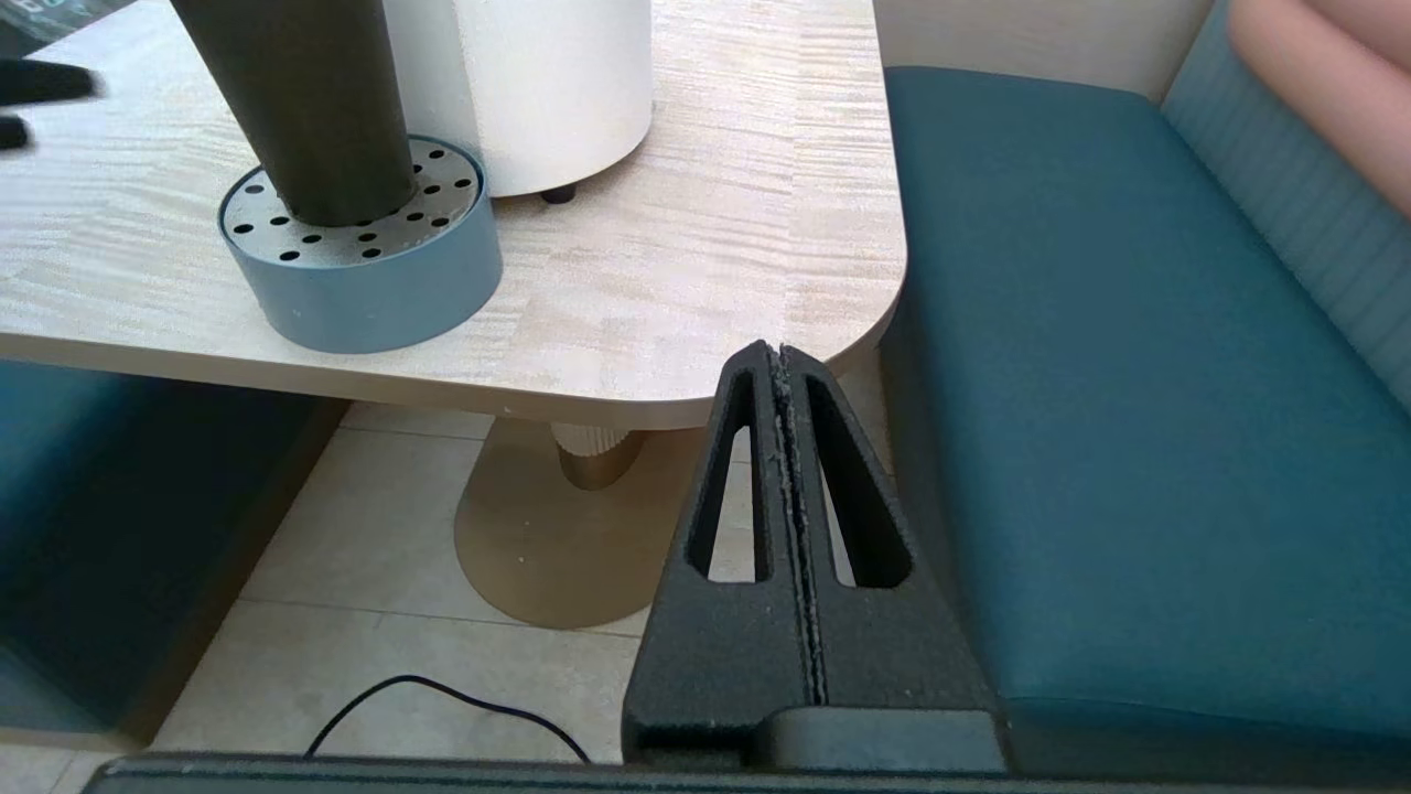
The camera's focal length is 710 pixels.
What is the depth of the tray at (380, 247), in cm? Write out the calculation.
True span ≈ 11.3 cm
Opposite edges: (244, 274), (496, 225)
Span in pixels = √((496 - 244)² + (274 - 225)²) = 257 px
Distance = focal length × true span / span in pixels = 710 × 11.3 / 257 = 31.2 cm
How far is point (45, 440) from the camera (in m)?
0.683
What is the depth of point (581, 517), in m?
1.113
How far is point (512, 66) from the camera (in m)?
0.354
